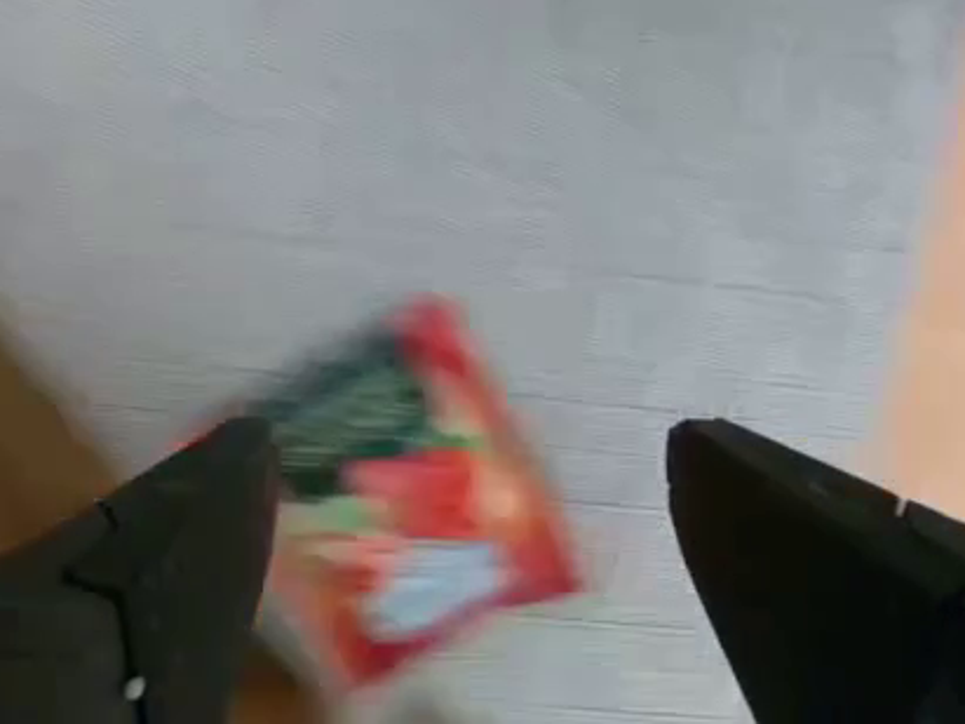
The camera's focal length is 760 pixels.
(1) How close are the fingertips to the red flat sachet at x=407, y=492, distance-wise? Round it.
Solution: Estimated at 7 centimeters.
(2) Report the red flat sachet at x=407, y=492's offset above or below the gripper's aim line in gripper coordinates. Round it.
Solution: Move the gripper 5 centimeters down.
